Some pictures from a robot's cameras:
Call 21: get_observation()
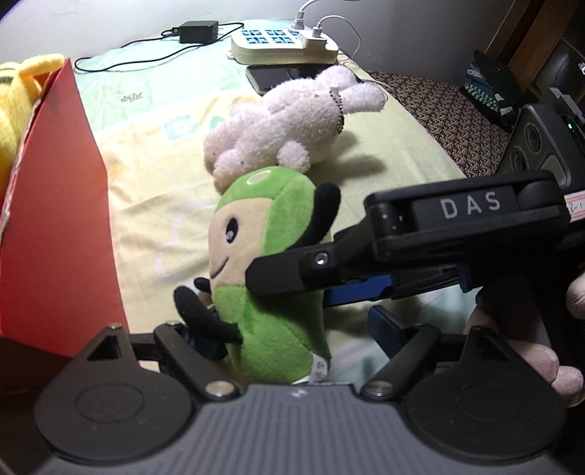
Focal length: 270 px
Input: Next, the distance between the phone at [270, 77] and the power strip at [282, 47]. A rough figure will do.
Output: 7cm
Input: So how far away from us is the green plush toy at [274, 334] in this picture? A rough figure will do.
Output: 12cm
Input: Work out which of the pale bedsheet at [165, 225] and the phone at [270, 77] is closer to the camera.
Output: The pale bedsheet
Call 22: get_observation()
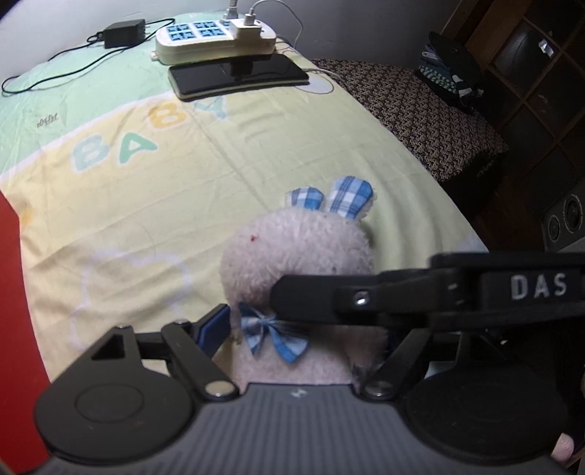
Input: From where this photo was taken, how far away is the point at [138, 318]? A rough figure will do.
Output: 14cm
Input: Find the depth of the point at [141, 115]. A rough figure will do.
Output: 21cm
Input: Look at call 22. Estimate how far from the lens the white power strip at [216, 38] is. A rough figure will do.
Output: 26cm
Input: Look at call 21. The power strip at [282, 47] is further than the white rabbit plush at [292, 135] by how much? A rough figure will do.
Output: 12cm
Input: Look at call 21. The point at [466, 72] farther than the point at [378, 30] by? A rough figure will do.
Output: 25cm
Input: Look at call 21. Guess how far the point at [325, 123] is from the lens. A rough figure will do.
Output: 20cm
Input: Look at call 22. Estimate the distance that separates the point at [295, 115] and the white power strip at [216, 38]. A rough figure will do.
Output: 16cm
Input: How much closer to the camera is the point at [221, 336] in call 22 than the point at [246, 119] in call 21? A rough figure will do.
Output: 8cm
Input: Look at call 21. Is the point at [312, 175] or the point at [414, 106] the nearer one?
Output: The point at [312, 175]
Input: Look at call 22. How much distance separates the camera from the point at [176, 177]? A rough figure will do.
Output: 19cm
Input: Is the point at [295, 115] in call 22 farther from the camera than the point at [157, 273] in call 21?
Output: Yes
